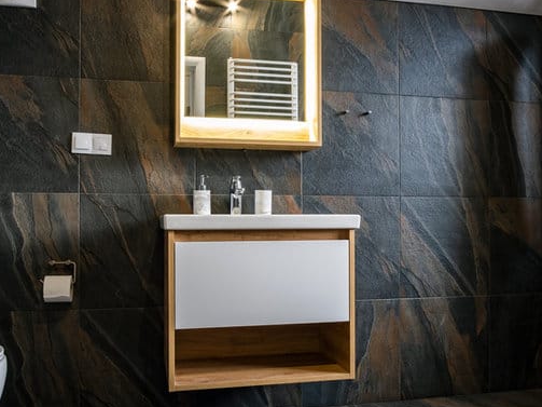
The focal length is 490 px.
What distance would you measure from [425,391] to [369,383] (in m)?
0.30

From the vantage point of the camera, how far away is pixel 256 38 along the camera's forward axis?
7.24 ft

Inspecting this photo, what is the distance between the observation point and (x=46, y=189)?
6.67 ft

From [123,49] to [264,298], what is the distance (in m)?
1.23

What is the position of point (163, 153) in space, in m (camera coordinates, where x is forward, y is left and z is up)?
(2.14, 0.47, 0.22)

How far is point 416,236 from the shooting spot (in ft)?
7.96

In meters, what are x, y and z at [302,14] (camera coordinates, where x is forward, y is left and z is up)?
(2.25, -0.14, 0.85)

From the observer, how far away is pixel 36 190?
2023 mm

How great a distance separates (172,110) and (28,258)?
875mm

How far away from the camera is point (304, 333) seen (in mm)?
2236

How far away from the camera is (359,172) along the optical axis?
237 centimetres

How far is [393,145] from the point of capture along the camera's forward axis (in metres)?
2.42

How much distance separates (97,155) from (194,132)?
1.40 ft

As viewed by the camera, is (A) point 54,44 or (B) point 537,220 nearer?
(A) point 54,44

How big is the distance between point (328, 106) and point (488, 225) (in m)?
1.02

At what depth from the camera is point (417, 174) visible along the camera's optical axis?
2.44 metres

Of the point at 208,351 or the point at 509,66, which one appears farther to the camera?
the point at 509,66

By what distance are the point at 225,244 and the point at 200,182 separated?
0.42m

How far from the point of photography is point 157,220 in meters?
2.13

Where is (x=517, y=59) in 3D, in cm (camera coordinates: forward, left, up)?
(261, -127, 74)

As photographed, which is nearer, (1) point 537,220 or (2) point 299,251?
(2) point 299,251
